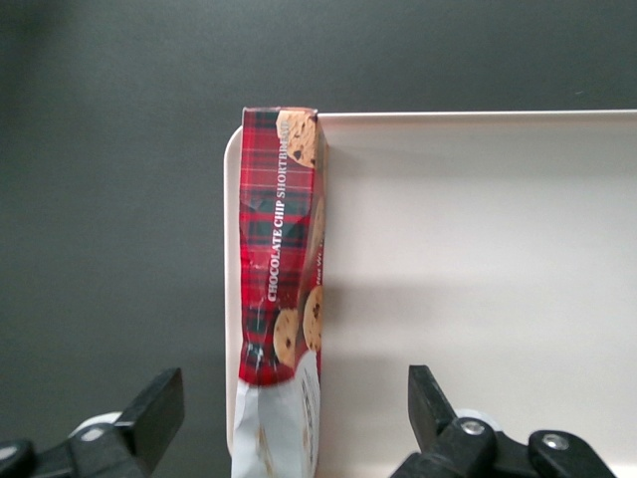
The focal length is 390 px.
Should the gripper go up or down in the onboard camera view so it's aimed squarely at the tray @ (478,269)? Should be up.
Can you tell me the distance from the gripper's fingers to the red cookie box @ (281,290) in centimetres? Around 4.6 centimeters, I'd say.
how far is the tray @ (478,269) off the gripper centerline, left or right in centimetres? That's 12.6 centimeters right.
